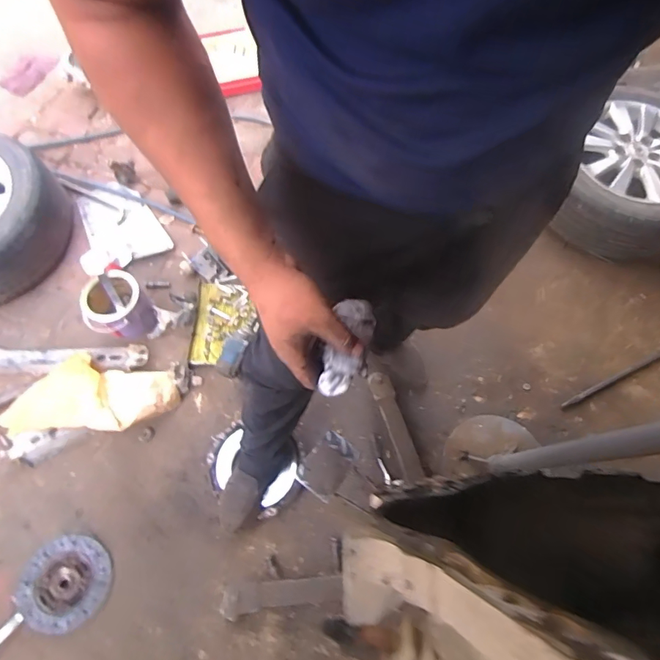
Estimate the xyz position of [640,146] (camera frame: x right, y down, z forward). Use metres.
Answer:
(0.981, -0.581, 1.341)

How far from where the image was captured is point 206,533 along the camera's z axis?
1088mm

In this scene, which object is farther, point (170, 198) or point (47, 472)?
point (170, 198)

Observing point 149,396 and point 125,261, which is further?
point 125,261

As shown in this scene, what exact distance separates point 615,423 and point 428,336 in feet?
1.857

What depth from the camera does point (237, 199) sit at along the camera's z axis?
15.46 inches

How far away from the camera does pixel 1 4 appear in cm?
194.7

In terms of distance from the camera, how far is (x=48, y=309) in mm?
1312

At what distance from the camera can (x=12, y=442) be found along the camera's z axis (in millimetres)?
1107

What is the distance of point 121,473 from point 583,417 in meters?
1.265

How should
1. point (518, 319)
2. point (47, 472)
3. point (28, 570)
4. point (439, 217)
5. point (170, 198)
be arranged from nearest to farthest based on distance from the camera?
point (439, 217) < point (28, 570) < point (47, 472) < point (518, 319) < point (170, 198)

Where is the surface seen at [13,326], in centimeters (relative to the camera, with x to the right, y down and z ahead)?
(-90.7, -1.2, 127.6)

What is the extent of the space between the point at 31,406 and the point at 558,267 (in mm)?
1589

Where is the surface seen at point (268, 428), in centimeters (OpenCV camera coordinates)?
(-13.4, 21.7, 96.6)

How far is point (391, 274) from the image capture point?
608 millimetres

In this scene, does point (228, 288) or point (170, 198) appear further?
point (170, 198)

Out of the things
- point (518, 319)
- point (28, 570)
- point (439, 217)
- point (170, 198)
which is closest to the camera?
point (439, 217)

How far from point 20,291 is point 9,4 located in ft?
5.123

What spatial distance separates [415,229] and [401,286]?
0.163 metres

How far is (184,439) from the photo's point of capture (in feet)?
3.908

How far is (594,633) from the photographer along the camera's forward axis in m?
0.155

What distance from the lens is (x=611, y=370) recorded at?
50.86 inches

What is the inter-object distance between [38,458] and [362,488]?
83.4cm
